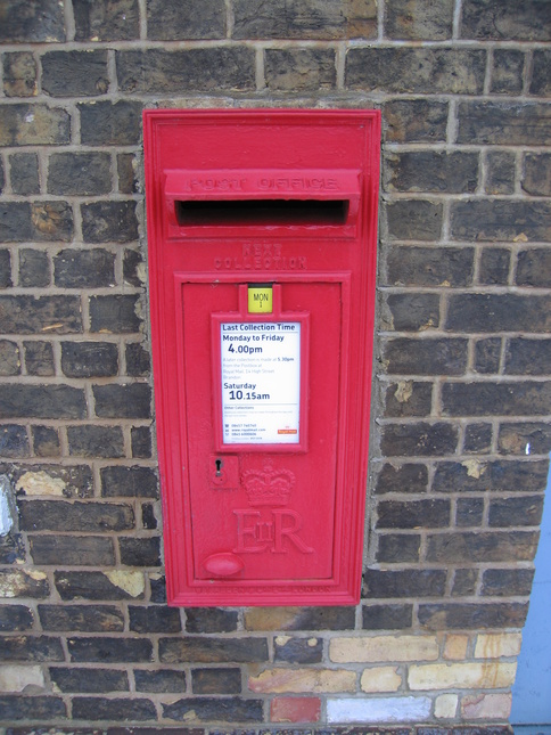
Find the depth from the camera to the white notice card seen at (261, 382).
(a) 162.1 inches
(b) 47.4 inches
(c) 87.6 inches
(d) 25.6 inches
(b)
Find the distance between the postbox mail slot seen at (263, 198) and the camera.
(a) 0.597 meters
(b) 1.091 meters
(b)
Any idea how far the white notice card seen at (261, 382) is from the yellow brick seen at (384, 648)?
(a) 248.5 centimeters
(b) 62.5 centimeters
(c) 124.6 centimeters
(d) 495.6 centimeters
(b)
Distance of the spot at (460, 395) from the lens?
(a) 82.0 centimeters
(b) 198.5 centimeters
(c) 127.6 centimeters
(c)
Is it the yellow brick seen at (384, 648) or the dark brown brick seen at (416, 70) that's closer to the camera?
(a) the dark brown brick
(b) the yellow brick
(a)
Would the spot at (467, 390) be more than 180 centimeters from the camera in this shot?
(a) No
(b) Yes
(a)
